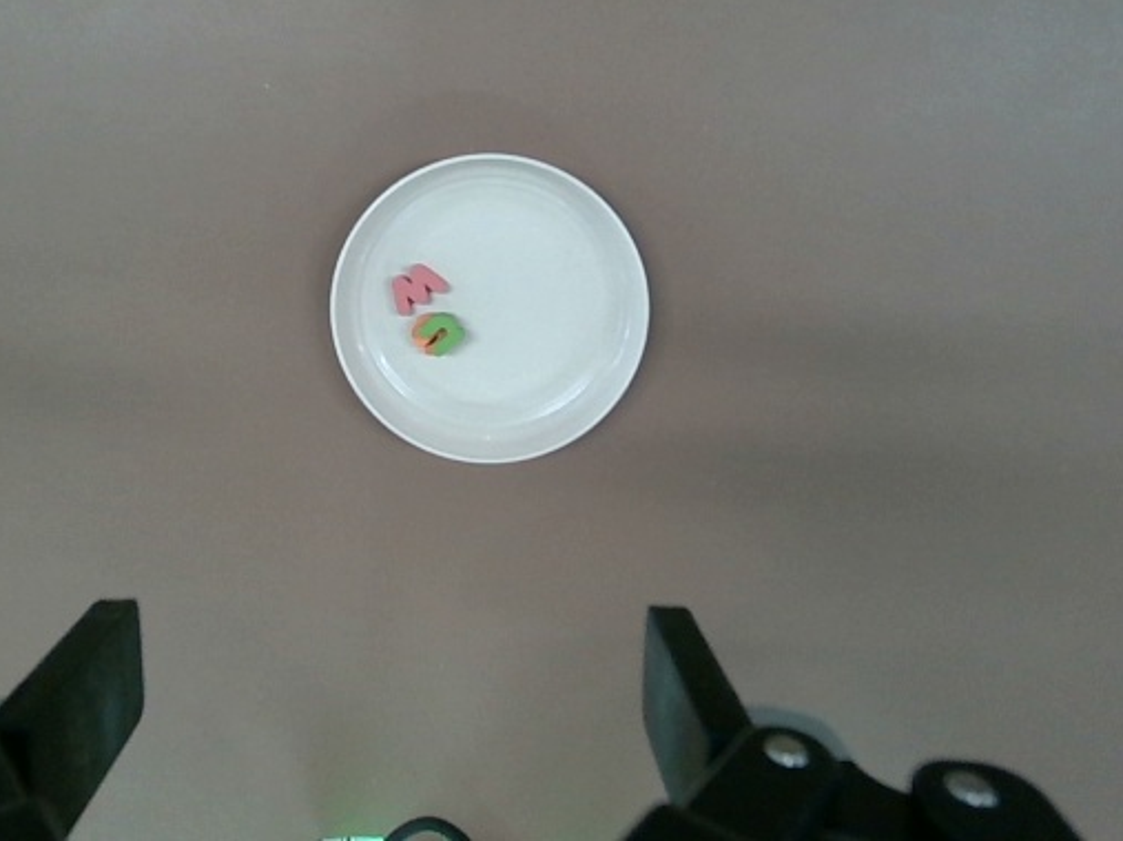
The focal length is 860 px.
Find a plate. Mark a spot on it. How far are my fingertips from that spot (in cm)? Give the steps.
Where the fingertips would meet: at (401, 625), depth ≈ 16.4 cm
Plate: at (537, 264), depth ≈ 54.6 cm
Ahead = object depth − fingertip depth = 54.6 − 16.4 = 38.2 cm
Right of the fingertips ≈ 6.1 cm
Down from the fingertips ≈ -9.1 cm
Total distance = √(ahead² + right² + down²) = √(38.2² + 6.1² + (-9.1)²) = 39.7 cm
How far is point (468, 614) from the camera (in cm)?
61.4
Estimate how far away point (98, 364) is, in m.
0.58
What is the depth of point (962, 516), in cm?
57.4
